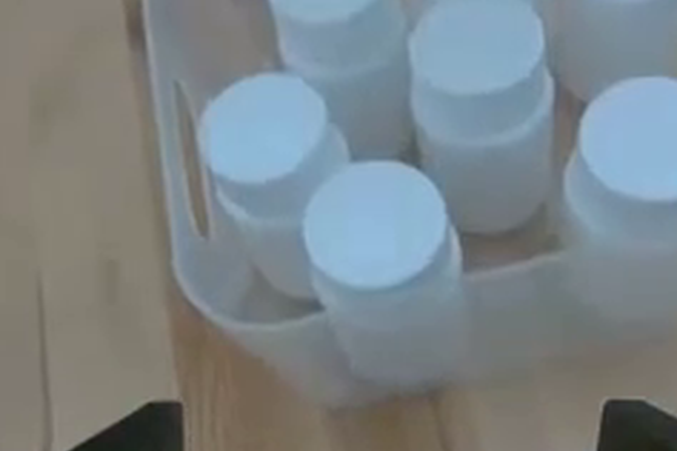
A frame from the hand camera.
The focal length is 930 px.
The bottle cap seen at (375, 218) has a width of 0.034m.
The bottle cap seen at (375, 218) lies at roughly 0.229m from the camera.
